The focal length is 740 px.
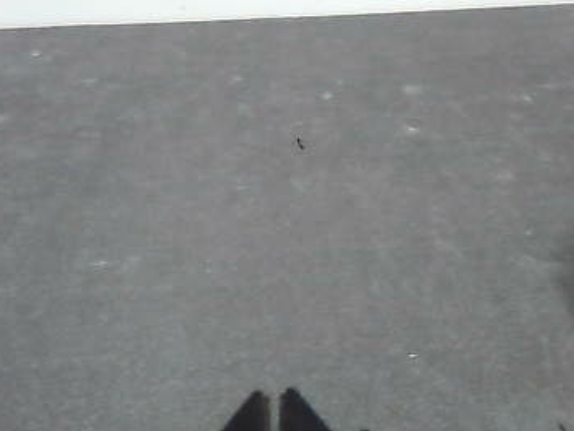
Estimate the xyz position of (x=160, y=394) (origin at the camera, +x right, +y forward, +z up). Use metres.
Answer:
(-0.050, 0.289, -0.071)

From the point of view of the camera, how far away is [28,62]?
2.011ft

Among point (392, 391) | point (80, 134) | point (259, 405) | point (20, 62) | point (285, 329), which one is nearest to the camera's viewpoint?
point (259, 405)

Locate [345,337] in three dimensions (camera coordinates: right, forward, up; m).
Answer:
(0.025, 0.317, -0.053)

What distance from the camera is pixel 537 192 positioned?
1.386ft

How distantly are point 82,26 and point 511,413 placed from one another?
55.7 cm

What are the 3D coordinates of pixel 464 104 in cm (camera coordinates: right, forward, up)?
(12.6, 52.9, 7.8)

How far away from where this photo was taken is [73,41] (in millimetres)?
661

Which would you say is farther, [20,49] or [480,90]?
[20,49]

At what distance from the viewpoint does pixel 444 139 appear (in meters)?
0.48

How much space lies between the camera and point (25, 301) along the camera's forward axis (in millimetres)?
340

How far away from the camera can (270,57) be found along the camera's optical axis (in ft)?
2.02

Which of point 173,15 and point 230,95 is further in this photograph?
point 173,15

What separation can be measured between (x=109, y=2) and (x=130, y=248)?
382 millimetres

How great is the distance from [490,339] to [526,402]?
0.04 m

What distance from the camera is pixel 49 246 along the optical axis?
0.38 m

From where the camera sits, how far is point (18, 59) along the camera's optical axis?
621mm

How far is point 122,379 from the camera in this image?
296 mm

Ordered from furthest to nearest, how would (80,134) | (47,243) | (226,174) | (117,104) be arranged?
(117,104)
(80,134)
(226,174)
(47,243)

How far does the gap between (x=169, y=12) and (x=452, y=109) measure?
306 mm

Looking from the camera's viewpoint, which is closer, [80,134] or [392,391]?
[392,391]

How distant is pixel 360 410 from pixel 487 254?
0.415 feet

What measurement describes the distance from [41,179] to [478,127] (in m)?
0.28
